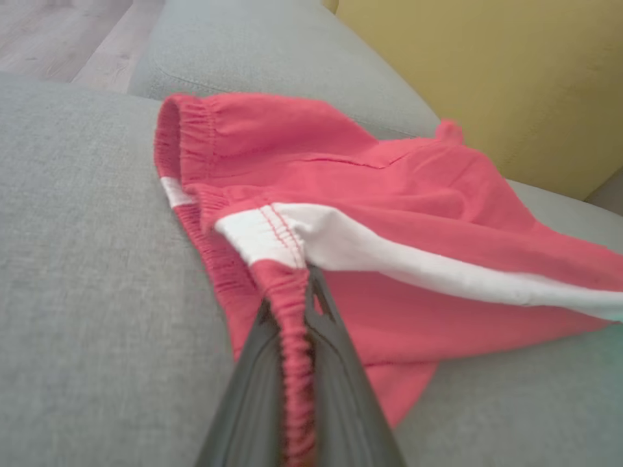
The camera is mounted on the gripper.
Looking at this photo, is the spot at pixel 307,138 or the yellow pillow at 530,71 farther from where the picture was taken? yellow pillow at 530,71
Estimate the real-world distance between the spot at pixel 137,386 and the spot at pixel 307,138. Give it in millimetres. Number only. 169
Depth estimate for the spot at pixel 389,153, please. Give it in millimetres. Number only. 244
